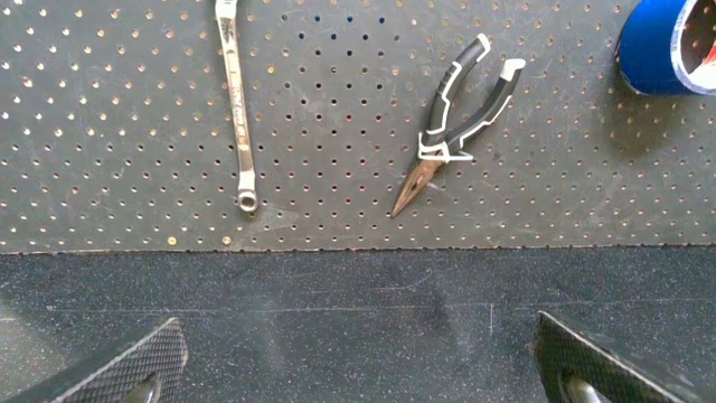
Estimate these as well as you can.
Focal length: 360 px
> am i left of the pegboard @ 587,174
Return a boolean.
True
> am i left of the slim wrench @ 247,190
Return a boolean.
False
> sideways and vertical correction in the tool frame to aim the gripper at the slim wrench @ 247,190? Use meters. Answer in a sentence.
To line the gripper up with the slim wrench @ 247,190 in its own frame, it should move 0.11 meters to the left and 0.06 meters down.
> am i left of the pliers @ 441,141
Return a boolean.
True
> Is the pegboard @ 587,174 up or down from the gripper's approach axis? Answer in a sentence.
In the gripper's frame, pointing straight at the pegboard @ 587,174 requires the gripper to move down.
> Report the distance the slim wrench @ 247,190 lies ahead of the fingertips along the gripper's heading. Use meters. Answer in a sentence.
In the pointing direction, the distance still to close between the jaws and the slim wrench @ 247,190 is 0.22 meters.
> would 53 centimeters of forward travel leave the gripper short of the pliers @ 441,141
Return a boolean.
False
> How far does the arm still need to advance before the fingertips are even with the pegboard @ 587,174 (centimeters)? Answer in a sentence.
The remaining forward travel before the fingers are even with the pegboard @ 587,174 is 26 centimeters.
